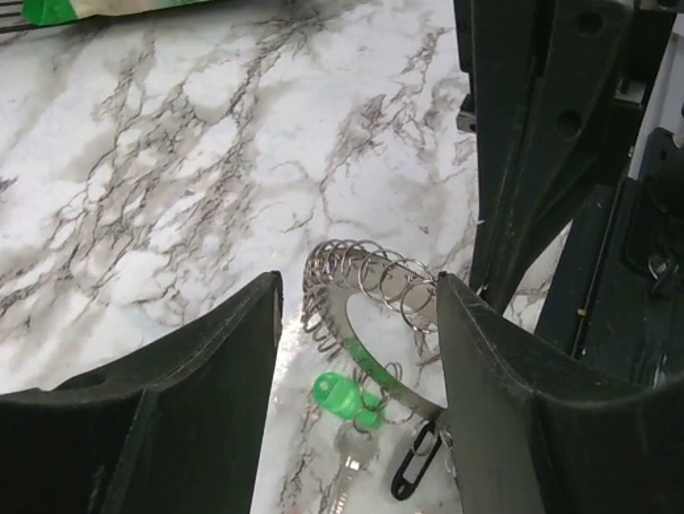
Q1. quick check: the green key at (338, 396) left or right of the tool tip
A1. Left.

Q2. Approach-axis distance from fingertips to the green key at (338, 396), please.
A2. 4.0 cm.

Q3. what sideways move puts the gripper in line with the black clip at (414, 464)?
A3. Right: 2.7 cm.

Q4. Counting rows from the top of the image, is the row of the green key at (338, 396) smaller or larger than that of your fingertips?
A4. Larger.

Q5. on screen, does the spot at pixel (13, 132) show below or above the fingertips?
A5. Above.

